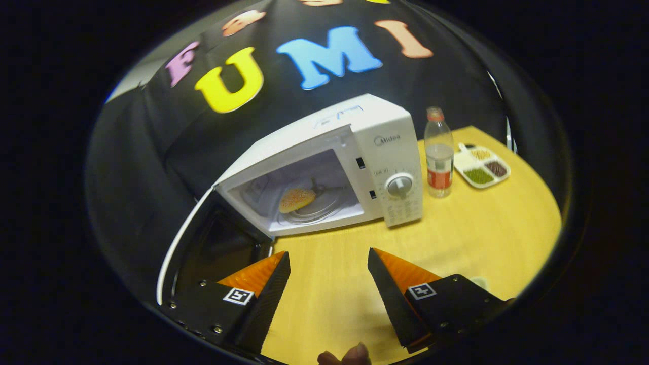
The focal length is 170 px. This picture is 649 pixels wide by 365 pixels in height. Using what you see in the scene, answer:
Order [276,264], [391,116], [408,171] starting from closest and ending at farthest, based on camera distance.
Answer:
[276,264]
[391,116]
[408,171]

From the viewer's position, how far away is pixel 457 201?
0.970ft

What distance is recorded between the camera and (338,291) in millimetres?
258

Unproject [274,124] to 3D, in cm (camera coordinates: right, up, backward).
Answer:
(-19.4, 26.8, -56.1)

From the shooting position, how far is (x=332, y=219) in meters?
0.39

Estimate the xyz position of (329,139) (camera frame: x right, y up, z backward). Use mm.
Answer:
(7, 77, -222)

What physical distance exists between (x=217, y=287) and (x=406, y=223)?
14.52 inches

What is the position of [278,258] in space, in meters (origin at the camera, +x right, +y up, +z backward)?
(-0.040, -0.071, -0.126)

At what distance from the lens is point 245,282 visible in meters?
0.08

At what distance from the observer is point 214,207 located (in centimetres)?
30.4

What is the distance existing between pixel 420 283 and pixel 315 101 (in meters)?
0.60

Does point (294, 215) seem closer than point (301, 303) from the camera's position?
No

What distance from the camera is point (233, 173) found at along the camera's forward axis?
0.30 m

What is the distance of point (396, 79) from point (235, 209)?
68.7 centimetres

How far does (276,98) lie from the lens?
1.635 feet

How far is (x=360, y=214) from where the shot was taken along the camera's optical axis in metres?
0.36

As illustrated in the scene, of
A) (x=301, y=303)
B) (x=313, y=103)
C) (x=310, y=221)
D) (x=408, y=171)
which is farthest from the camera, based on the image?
(x=313, y=103)

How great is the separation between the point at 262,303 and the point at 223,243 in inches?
12.02

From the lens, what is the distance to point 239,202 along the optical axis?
1.167 ft

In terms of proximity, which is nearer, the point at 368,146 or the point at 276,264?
the point at 276,264

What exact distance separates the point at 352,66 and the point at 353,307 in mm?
751

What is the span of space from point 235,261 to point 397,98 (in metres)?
0.74
